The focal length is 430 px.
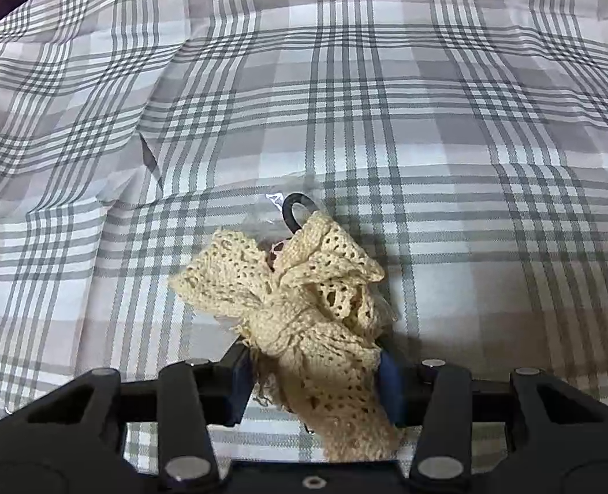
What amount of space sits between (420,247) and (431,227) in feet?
0.04

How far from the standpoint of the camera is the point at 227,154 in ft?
0.76

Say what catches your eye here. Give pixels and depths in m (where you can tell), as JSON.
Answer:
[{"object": "grey-and-white plaid sheet", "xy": [421, 89], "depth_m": 0.241}, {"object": "plaid bedspread", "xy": [421, 61], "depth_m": 0.265}, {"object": "lace bow", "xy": [306, 310]}]

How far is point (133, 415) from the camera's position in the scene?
83 millimetres

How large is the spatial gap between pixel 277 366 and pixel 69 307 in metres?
0.14

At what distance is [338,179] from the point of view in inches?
8.11

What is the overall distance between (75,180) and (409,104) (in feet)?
0.70

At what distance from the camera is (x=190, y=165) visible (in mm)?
231

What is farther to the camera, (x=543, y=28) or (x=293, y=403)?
(x=543, y=28)

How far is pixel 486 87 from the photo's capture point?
9.42 inches

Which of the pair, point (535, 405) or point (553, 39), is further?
point (553, 39)

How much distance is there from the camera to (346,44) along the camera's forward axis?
0.29 meters

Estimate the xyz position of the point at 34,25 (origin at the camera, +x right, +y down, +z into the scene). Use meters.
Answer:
(-0.296, -0.239, 0.359)

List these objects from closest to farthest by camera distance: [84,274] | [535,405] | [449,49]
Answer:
[535,405], [84,274], [449,49]

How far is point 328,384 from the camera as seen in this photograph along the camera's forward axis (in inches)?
4.59

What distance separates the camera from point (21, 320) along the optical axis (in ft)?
0.68

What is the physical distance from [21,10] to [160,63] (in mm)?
247

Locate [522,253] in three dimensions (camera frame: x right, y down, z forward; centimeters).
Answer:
(9.5, 0.3, 17.1)
